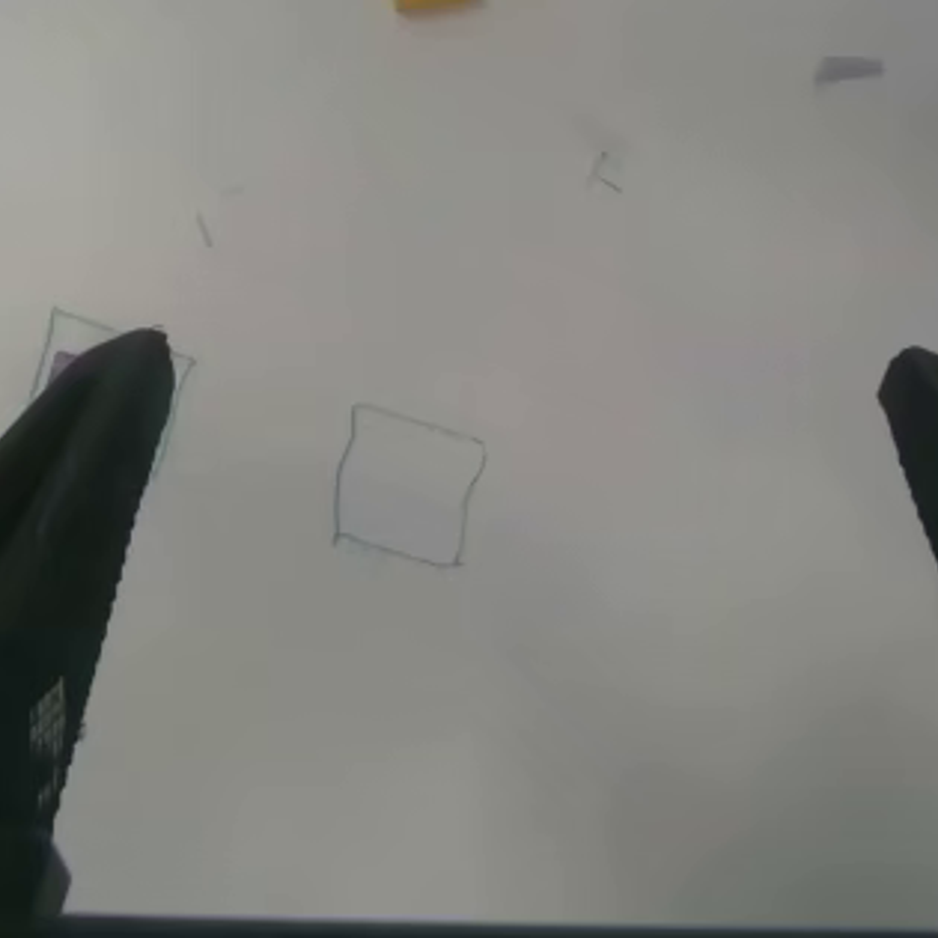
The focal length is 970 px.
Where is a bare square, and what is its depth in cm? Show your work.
Pixel: (409, 486)
Edge pixels: (389, 551), (422, 421)
Apparent size = sqrt((422 - 389)**2 + (551 - 421)**2) = 134 px
Actual size ~ 4.8 cm
Distance = focal length * actual size / apparent size = 970 * 4.8 / 134 = 34.7 cm
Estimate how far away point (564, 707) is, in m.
0.350
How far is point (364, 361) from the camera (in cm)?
34.9
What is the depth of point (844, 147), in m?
0.371
